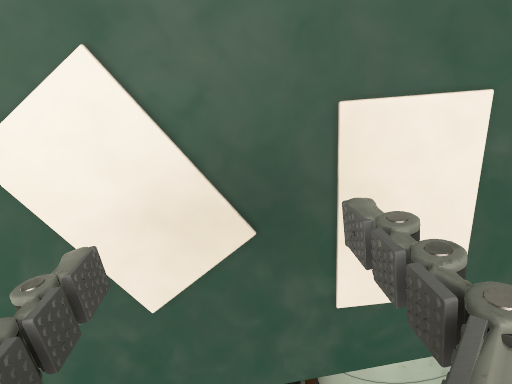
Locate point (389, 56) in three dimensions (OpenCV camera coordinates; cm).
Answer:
(7.3, -7.4, 18.0)

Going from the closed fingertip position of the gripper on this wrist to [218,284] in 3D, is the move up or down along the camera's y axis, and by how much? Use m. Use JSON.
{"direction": "down", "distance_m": 0.036}

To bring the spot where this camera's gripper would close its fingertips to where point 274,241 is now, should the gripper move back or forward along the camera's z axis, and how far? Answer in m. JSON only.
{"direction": "forward", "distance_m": 0.065}

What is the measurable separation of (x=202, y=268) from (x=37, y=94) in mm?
133

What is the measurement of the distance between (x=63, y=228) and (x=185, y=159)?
84mm

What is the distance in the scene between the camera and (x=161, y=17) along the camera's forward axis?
0.165 meters

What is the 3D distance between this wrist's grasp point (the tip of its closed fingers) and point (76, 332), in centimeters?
6.4

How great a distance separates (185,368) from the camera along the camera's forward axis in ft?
0.788

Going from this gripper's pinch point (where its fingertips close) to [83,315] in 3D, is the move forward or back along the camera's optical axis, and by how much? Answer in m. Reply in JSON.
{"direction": "back", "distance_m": 0.018}

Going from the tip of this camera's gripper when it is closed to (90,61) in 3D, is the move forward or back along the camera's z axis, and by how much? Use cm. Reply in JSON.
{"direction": "forward", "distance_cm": 2.0}

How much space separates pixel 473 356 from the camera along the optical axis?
65 millimetres

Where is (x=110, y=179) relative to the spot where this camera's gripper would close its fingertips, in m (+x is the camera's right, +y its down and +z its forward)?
(-0.069, -0.032, 0.040)

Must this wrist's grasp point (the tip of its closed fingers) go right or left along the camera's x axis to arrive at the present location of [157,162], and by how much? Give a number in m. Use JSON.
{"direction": "left", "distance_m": 0.042}

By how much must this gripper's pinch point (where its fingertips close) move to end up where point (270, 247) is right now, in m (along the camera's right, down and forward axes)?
(0.023, 0.011, 0.066)

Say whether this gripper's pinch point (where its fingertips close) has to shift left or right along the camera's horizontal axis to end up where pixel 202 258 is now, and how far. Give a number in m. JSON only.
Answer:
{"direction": "left", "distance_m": 0.020}

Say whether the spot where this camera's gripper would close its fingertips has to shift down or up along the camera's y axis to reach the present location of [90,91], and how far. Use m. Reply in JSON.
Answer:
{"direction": "up", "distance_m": 0.077}

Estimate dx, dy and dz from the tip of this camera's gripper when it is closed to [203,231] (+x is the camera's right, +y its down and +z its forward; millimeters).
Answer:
(-18, -1, 55)

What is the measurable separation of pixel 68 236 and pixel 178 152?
8.5 cm

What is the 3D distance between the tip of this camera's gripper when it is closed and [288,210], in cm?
6.9

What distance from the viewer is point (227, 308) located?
22.6cm
